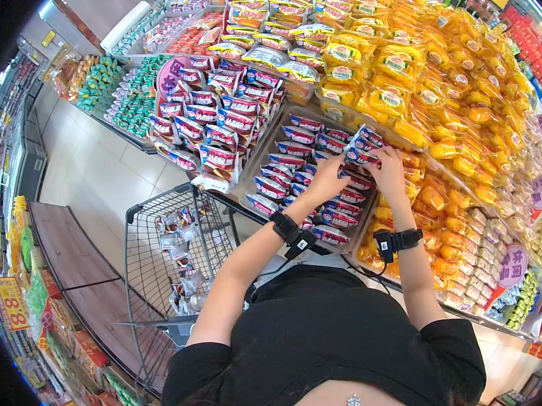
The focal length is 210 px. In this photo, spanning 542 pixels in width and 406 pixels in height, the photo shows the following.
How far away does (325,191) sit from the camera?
39.7 centimetres

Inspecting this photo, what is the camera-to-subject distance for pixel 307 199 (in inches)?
15.29

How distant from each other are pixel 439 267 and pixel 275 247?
40.8 centimetres

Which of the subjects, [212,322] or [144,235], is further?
[144,235]

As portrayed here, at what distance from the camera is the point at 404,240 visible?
338 millimetres

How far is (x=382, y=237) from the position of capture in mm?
363

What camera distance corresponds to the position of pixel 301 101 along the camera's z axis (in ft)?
1.742

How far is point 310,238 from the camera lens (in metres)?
0.383

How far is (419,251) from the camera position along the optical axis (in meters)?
0.318

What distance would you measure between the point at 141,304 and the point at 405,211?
3.048 feet

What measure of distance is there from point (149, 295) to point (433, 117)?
45.04 inches

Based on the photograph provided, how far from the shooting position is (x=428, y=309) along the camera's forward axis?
25.1cm

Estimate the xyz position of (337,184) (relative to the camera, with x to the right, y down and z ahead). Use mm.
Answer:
(135, -39, 408)

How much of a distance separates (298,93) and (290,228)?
0.359m

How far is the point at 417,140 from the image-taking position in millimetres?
355

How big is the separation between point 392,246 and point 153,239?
3.091ft

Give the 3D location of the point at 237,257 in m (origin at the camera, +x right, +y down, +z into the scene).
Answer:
(-0.056, 0.090, 0.338)

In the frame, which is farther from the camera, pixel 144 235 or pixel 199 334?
pixel 144 235

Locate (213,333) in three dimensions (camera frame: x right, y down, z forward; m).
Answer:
(-0.081, 0.175, 0.234)

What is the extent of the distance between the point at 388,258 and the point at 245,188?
1.214 ft
